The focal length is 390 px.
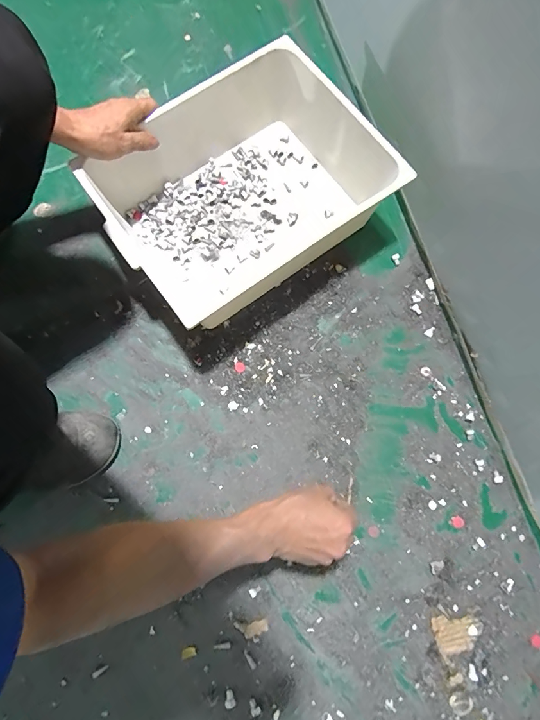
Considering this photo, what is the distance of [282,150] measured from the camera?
639mm

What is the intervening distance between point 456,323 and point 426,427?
0.156 m

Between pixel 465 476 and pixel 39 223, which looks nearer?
pixel 465 476

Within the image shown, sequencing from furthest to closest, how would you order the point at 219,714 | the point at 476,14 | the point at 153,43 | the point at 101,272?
the point at 153,43 > the point at 101,272 > the point at 219,714 > the point at 476,14

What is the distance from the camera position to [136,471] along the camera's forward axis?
54.2 cm

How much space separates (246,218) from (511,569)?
62.3cm

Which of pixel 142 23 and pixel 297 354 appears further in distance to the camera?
pixel 142 23

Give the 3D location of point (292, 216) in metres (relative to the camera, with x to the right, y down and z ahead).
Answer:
(0.035, -0.224, 0.616)

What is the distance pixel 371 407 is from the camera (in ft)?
1.867

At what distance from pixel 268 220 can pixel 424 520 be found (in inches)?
19.39

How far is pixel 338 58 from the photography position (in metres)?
0.690

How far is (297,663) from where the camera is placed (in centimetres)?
50.0

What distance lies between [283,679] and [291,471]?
0.253m

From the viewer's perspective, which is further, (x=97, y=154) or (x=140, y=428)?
(x=140, y=428)

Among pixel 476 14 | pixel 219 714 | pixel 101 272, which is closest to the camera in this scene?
pixel 476 14

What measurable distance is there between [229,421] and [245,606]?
0.237 m

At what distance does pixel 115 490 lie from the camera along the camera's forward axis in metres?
0.537

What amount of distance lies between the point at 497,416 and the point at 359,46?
23.47 inches

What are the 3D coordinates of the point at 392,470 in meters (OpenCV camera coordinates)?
(0.171, 0.155, 0.552)

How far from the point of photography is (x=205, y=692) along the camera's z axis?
1.606ft

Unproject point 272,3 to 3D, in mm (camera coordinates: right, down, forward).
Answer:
(5, -636, 704)

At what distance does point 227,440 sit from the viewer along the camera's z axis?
553 millimetres

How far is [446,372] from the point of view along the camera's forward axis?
579mm
